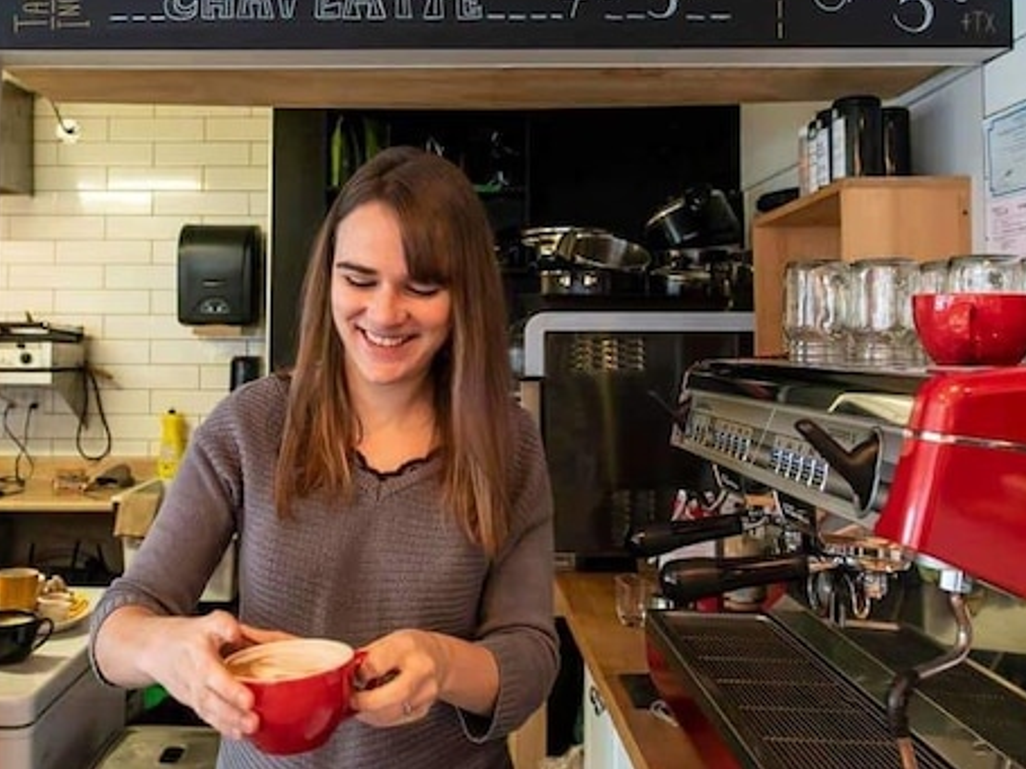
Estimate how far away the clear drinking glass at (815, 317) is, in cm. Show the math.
Edges: (815, 259), (815, 362)
Actual span ≈ 14.4 cm
Apparent span = 362 − 259 = 103 px
Focal length ≈ 1000 px
Depth = focal length × actual span / apparent span = 1000 × 14.4 / 103 = 139.8 cm
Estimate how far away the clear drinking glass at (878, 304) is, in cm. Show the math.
Edges: (882, 258), (882, 364)
Actual span ≈ 13.4 cm
Apparent span = 364 − 258 = 106 px
Depth = focal length × actual span / apparent span = 1000 × 13.4 / 106 = 126.4 cm
